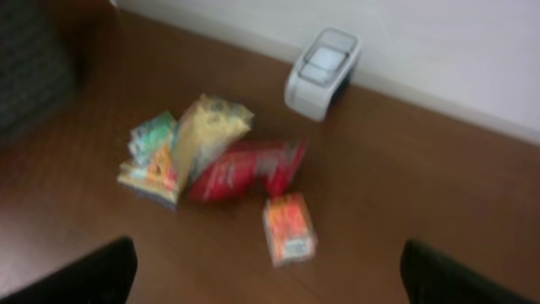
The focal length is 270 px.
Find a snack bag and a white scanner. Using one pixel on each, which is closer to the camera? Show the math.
Snack bag: at (291, 237), depth ≈ 34.7 cm
White scanner: at (325, 64), depth ≈ 49.9 cm
Depths: 34.7 < 49.9
Closer: snack bag
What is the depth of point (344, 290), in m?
0.33
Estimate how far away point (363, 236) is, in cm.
37.4
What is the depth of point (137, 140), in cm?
49.1
